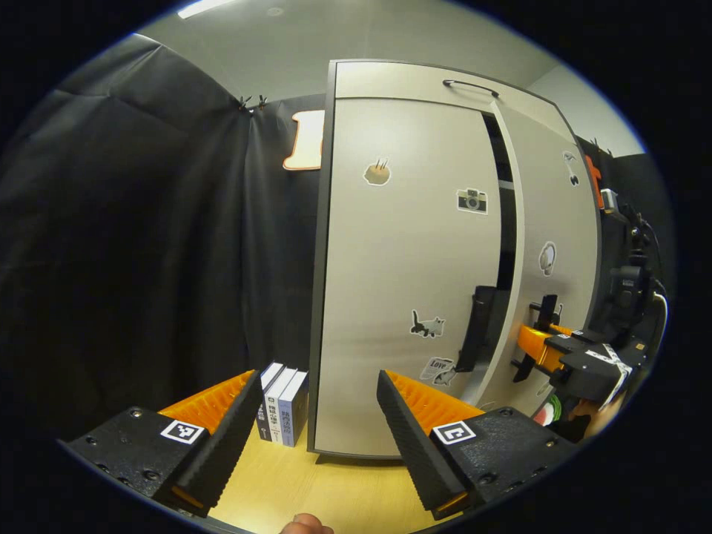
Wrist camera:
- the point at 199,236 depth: 0.597m
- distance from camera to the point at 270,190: 0.792m
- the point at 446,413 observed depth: 0.088m
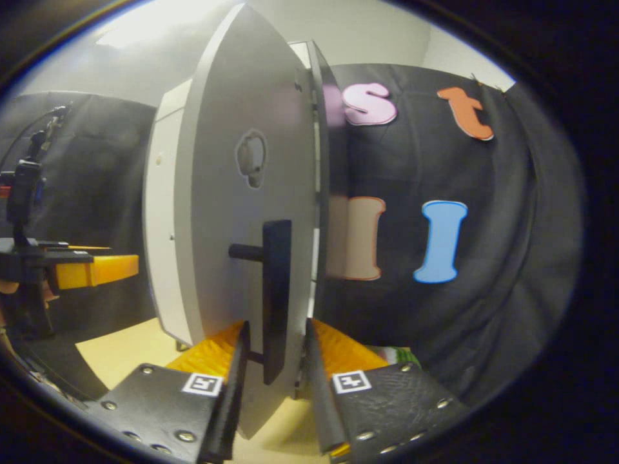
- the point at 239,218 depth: 0.119m
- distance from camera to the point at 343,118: 0.458m
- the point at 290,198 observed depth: 0.194m
